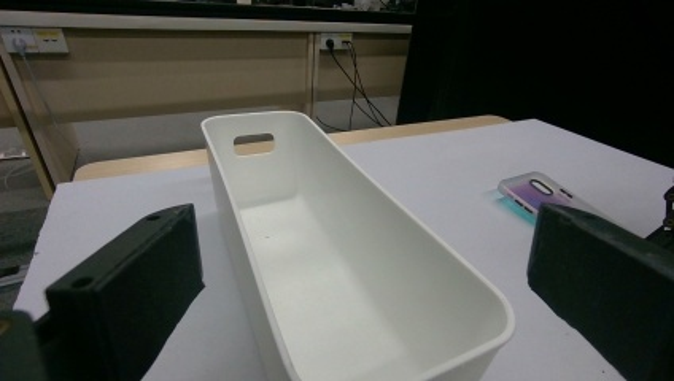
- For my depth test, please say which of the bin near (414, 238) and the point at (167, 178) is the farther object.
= point at (167, 178)
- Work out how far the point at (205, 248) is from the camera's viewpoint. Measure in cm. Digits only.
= 30.6
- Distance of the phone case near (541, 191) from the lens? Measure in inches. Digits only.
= 16.4
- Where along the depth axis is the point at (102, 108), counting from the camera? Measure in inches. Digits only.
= 56.9
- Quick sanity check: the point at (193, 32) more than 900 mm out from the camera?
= Yes.
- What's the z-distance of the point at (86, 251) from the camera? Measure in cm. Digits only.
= 28.9
